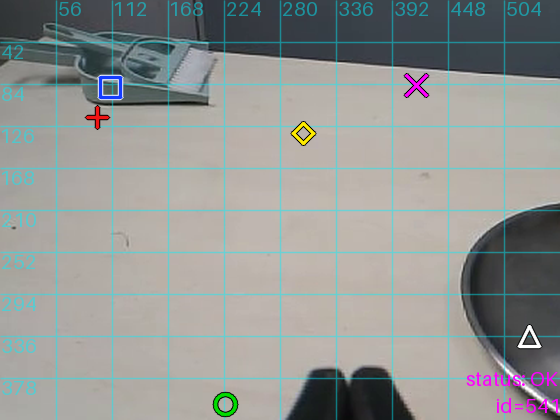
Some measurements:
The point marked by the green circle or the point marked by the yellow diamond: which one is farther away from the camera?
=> The point marked by the yellow diamond.
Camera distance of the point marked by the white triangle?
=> 0.364 metres.
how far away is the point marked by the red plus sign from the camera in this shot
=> 0.598 metres.
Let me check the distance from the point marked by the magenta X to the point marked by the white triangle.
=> 0.333 metres.
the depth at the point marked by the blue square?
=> 0.608 metres.
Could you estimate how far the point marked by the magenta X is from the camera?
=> 0.643 metres.
